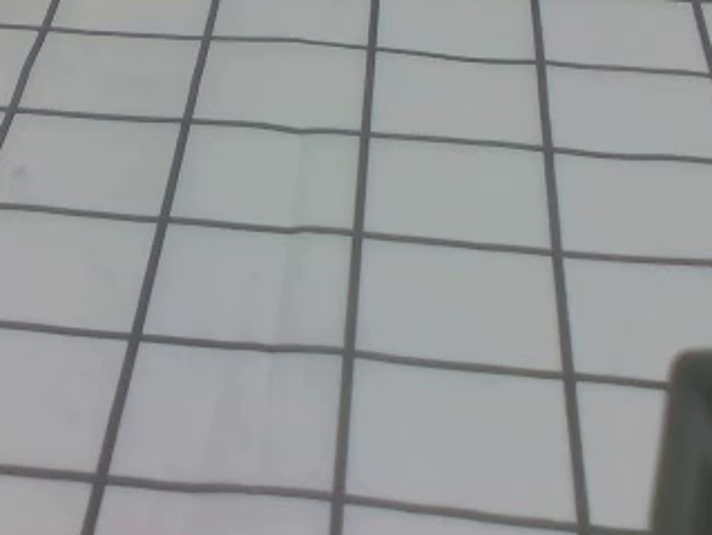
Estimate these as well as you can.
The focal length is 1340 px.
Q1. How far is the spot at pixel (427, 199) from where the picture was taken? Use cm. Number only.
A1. 33.8

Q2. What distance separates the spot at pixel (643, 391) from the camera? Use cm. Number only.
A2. 29.7

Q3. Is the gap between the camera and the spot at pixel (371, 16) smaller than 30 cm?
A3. no

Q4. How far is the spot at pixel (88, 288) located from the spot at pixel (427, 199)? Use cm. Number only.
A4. 8.8

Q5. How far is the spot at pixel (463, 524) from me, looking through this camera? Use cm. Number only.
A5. 26.9

